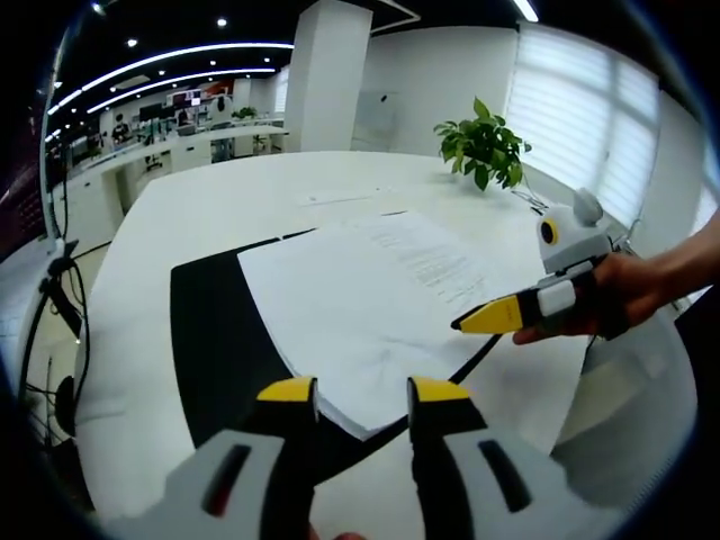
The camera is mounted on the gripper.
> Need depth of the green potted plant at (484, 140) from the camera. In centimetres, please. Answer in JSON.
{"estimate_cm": 73.7}
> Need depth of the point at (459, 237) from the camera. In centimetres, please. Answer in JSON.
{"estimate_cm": 46.1}
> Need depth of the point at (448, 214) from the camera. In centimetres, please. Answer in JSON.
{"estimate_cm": 56.2}
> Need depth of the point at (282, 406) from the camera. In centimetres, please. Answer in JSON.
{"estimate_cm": 8.1}
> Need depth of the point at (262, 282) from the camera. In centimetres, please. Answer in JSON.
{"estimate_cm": 27.9}
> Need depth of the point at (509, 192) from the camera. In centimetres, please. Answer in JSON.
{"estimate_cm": 103.9}
